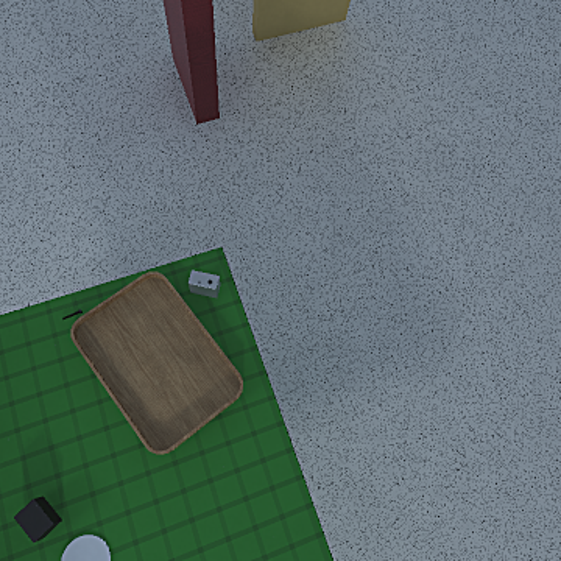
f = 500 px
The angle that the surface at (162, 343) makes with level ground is 0°.
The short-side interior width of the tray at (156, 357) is 9 in.
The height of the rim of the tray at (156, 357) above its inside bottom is 1 in.
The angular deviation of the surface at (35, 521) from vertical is 90°.
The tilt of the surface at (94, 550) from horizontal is 0°.
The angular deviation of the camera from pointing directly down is 19°.
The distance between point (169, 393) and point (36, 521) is 13 in.
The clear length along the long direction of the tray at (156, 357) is 13 in.
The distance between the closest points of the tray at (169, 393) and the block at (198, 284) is 1 in.
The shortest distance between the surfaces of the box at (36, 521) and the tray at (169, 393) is 8 in.
